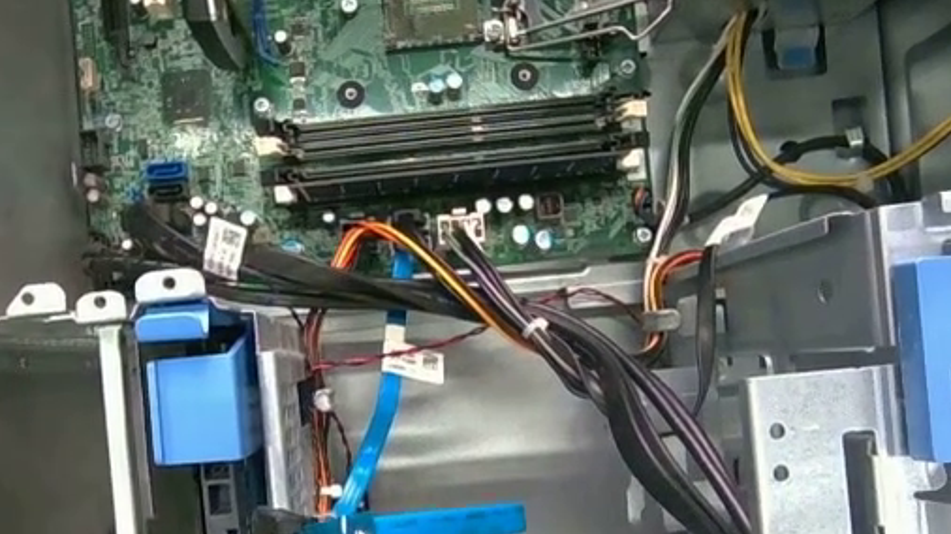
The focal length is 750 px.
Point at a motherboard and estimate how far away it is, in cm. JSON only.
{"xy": [303, 70], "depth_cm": 32.0}
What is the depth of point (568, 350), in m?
0.260
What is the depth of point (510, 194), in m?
0.315
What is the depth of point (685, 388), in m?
0.264
